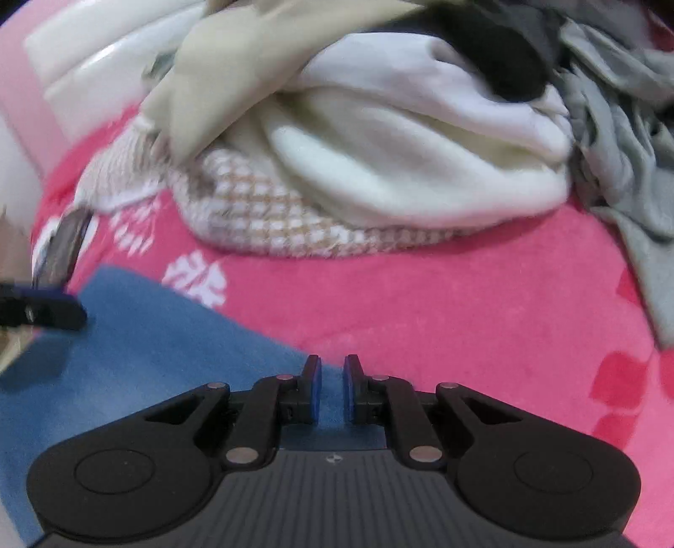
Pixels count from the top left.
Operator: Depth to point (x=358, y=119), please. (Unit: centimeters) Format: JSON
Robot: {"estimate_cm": 16.8}
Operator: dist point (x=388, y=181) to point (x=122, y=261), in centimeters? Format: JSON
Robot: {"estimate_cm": 23.6}
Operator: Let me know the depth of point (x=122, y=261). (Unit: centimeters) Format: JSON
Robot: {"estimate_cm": 24.0}
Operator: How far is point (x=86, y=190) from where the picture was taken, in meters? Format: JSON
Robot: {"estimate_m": 0.276}
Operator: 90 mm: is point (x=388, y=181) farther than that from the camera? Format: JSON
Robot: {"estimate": true}
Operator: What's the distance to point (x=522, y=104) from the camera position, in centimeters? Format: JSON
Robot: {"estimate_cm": 16.2}
